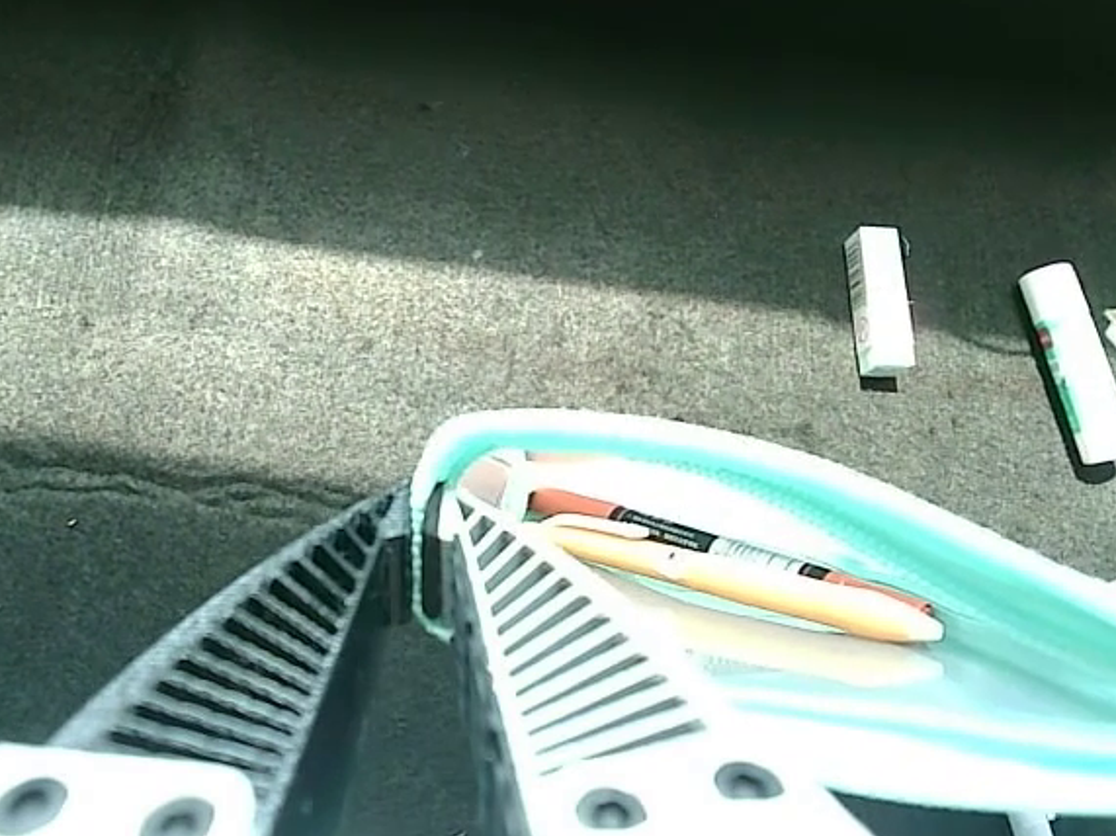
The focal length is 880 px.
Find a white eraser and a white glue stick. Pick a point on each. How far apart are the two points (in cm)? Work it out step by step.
White eraser: at (878, 301), depth ≈ 33.6 cm
White glue stick: at (1072, 358), depth ≈ 33.6 cm
Gap across the image ≈ 7.6 cm
Depth gap = 33.6 - 33.6 = 0.0 cm
Distance = √(gap across the image² + depth gap²) = √(7.6² + 0.0²) = 7.6 cm
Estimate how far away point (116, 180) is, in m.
0.344
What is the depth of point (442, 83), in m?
0.360
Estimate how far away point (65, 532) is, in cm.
30.8
